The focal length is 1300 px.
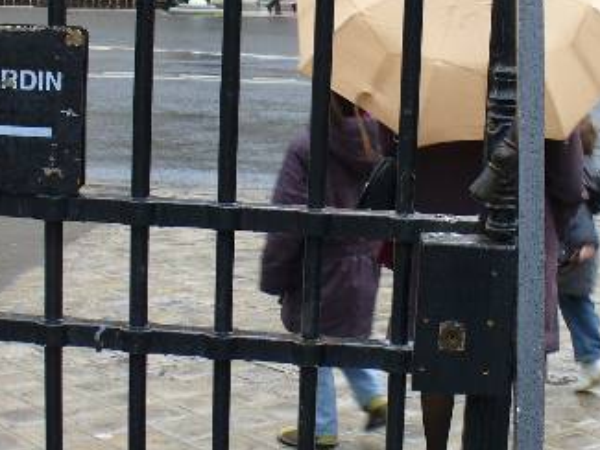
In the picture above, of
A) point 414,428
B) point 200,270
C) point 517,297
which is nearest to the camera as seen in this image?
point 517,297

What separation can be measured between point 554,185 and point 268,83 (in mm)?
14118

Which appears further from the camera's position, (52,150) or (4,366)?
(4,366)

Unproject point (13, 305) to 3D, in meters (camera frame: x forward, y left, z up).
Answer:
(7.09, 1.54, -0.43)

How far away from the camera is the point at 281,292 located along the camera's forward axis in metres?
4.92

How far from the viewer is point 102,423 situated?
211 inches

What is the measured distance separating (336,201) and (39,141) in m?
2.30

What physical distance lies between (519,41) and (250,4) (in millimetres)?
42383

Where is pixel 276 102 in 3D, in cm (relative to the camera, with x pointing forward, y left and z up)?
(1648, 30, 155)

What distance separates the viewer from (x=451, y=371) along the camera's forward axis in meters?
2.43

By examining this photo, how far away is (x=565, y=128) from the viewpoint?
3.74 m

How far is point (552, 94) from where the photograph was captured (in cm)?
371

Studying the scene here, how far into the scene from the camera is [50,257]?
8.82 feet

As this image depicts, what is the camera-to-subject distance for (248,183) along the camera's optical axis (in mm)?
11231

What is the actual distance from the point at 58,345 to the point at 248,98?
46.4 ft

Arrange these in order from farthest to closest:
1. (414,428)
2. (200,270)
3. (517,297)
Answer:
(200,270) > (414,428) > (517,297)

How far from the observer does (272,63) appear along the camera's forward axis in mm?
21477

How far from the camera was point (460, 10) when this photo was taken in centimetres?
352

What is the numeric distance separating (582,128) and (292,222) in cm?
299

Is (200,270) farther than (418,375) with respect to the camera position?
Yes

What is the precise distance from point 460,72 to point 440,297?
52.2 inches

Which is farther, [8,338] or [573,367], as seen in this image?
[573,367]

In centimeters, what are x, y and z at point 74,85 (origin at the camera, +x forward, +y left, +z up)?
(263, 45, 28)
